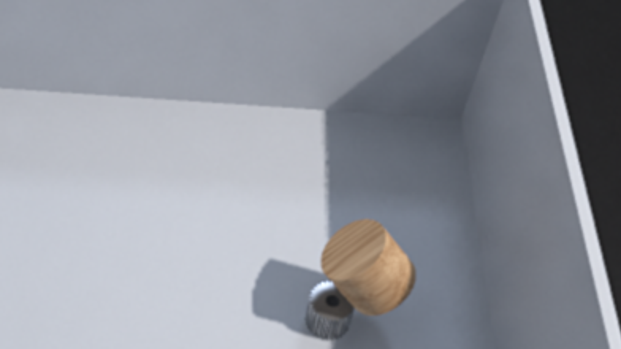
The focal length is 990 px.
**Question:** please estimate depth for the cylinder at [368, 267]
In meters, please.
**Answer:** 0.438

**Question:** Depth estimate for the point at [200, 97], please. In meters, please.
**Answer:** 0.562

**Question:** If I drew a straight line from the point at [613, 10] to the gear at [328, 313], how long would it be? In meters, please.
**Answer:** 1.514

